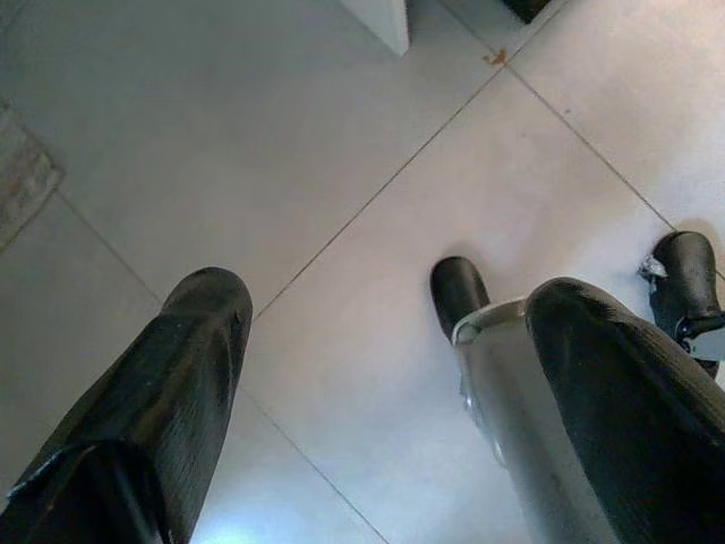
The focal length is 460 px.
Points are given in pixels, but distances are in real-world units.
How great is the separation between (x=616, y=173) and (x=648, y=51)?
5.76 inches

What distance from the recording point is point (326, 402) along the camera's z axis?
2.051ft

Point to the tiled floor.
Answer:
[284, 136]

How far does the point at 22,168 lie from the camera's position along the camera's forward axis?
650 millimetres

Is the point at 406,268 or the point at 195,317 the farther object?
the point at 406,268

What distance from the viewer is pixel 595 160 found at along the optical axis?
56.1 cm

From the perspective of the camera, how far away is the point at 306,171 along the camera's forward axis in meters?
0.60

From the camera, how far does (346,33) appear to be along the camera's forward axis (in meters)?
0.58

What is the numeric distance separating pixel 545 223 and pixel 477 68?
0.21 m

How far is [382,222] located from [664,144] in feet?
1.16

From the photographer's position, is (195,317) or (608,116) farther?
(608,116)

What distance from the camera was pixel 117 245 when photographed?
641mm

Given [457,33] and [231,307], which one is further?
[457,33]

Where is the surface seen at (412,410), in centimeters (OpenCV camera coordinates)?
(6.1, 19.0, 61.2)

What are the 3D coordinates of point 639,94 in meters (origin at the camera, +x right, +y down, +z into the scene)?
(0.328, -0.209, 0.550)

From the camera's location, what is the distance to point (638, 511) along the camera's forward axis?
0.07 m

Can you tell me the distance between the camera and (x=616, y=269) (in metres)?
0.56

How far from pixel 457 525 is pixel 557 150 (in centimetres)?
51.2
